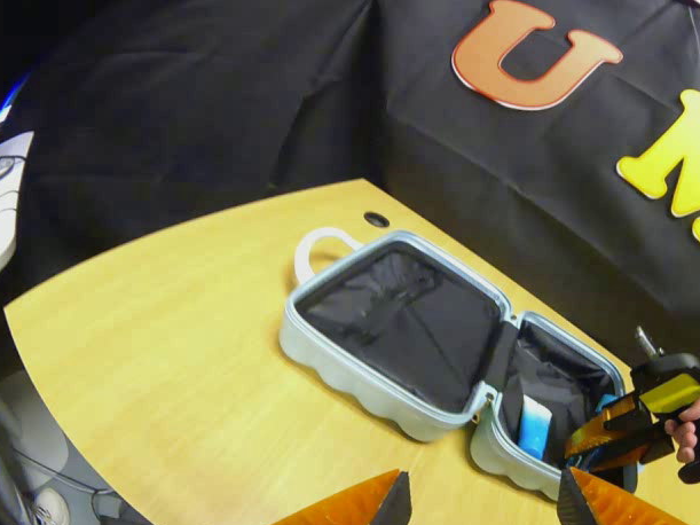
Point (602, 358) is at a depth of 430 mm.
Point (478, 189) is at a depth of 687 mm.
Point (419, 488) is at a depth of 269 mm.
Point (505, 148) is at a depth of 627 mm.
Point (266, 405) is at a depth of 304 mm.
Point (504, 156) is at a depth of 634 mm.
